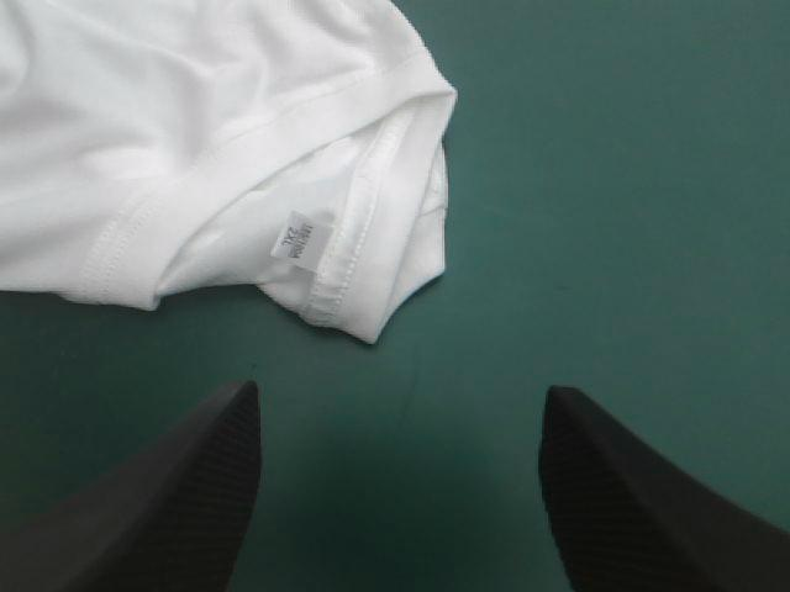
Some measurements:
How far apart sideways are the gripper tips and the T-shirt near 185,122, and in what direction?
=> 0.079 m to the left
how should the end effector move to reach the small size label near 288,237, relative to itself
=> 0.034 m to the left, 0.016 m up, 0.074 m forward
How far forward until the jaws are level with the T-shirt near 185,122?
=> 0.130 m
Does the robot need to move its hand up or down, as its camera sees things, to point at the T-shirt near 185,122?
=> up
